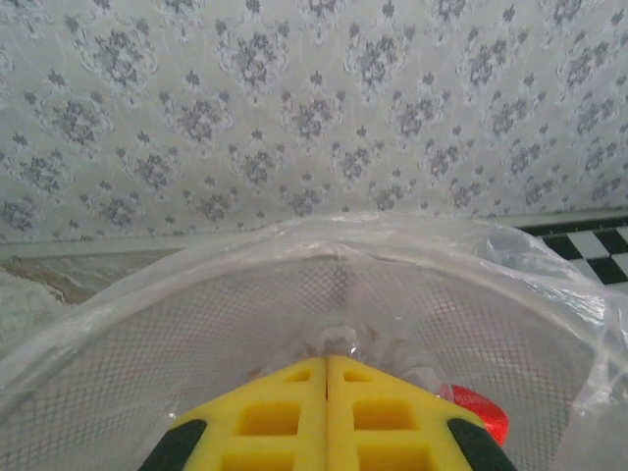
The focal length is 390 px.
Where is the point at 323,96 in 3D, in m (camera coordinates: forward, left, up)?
(0.389, -0.005, 0.141)

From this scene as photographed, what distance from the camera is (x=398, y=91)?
15.69 inches

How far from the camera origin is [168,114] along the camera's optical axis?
37.9cm

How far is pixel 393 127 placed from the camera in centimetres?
43.4

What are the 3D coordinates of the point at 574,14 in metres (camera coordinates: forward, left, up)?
(0.360, -0.242, 0.210)

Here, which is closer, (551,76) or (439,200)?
(551,76)

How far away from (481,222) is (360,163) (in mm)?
237

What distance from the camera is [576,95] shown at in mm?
436

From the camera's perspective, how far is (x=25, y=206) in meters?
0.442

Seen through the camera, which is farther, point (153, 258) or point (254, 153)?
point (153, 258)

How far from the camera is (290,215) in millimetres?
525

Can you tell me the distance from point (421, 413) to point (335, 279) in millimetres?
82

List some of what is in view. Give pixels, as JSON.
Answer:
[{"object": "bin wall", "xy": [392, 236]}, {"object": "clear bottle", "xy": [355, 343]}]

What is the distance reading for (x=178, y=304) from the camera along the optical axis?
0.133m

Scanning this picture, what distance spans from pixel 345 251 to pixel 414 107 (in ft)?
1.065

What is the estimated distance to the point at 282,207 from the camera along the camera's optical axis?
1.673 ft

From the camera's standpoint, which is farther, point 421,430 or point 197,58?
point 197,58

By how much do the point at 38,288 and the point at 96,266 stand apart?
0.063 m
